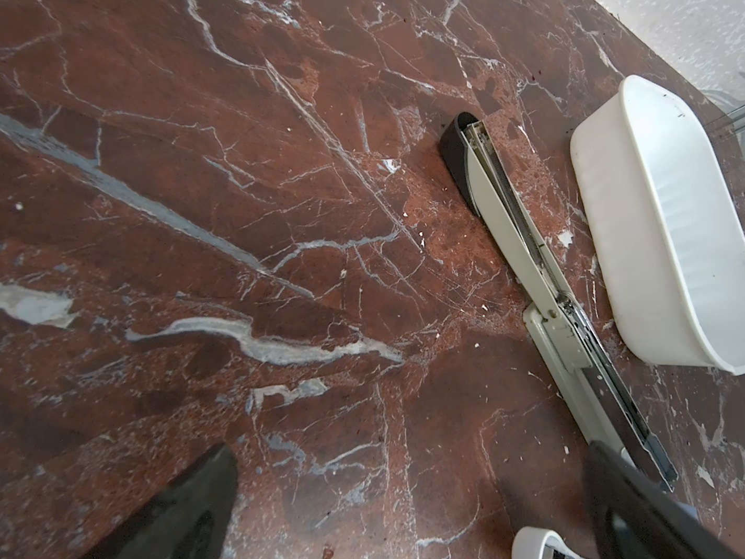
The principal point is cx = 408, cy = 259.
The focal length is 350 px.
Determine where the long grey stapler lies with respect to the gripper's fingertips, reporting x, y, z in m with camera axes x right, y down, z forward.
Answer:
[0.132, 0.037, 0.153]
